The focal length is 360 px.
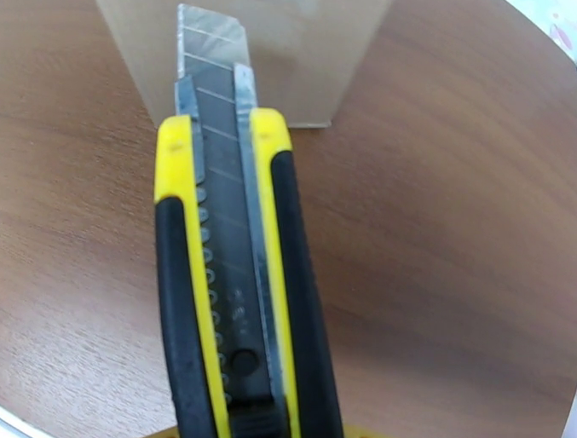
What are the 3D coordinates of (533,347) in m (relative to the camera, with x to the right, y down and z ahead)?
(0.249, 0.120, 0.274)

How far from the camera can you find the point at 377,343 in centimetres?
24.4

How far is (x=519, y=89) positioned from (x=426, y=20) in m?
0.14

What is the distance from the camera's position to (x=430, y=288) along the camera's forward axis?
0.858 ft

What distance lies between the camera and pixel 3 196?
0.701ft

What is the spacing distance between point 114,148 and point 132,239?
0.233 ft

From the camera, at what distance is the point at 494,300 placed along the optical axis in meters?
0.27

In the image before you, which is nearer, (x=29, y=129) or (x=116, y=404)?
(x=116, y=404)

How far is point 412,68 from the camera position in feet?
1.00

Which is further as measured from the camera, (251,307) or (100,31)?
(100,31)

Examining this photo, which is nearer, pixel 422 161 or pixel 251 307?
pixel 251 307

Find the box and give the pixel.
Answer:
(301, 45)

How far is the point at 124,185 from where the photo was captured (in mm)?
234

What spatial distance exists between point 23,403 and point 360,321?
26.8 cm

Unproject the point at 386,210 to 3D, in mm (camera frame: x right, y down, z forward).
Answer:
(74, -8, 267)

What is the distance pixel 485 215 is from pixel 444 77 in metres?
0.14

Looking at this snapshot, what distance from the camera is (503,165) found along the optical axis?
0.31 m

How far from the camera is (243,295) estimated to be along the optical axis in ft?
0.22
